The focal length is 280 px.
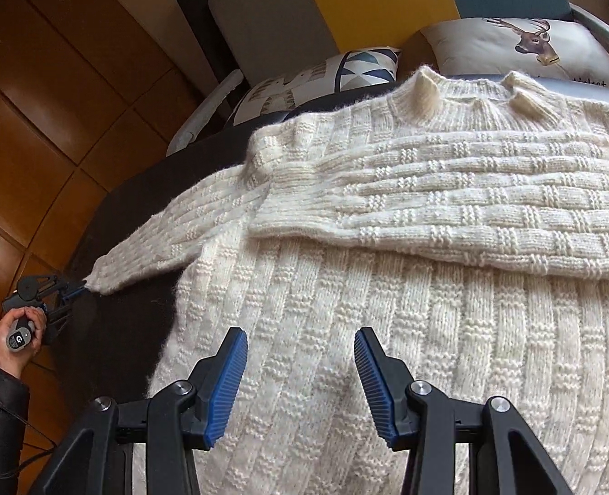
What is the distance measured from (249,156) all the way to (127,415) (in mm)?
263

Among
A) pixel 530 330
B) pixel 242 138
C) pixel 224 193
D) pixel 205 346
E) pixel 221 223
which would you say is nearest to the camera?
pixel 530 330

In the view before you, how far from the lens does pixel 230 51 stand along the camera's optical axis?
84.1 cm

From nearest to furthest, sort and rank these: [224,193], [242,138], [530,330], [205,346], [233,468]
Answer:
[530,330], [233,468], [205,346], [224,193], [242,138]

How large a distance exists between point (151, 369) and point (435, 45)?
80.7 cm

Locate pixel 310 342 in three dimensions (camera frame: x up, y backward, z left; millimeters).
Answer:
(-53, -150, -3)

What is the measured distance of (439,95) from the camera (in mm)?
202

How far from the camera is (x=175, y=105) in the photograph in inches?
47.59

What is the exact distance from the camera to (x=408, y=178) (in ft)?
0.585

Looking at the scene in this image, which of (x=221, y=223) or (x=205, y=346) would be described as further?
(x=221, y=223)

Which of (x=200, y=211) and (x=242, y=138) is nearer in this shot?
(x=200, y=211)

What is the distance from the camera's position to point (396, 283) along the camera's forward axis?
15.2cm

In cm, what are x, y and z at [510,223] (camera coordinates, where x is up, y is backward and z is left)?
(1.4, -12.6, -11.5)

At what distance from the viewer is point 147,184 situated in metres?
0.558

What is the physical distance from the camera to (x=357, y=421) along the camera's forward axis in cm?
11.7

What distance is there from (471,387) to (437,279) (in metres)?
0.062

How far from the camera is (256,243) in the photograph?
210mm

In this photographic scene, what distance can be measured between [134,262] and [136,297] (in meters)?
0.047

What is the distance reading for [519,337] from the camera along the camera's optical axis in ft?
0.334

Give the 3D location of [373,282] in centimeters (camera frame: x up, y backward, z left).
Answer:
(-2.0, -15.8, -4.0)

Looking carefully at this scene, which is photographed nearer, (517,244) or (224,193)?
(517,244)

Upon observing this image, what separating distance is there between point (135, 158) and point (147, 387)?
1171mm

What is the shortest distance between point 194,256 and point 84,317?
352 millimetres
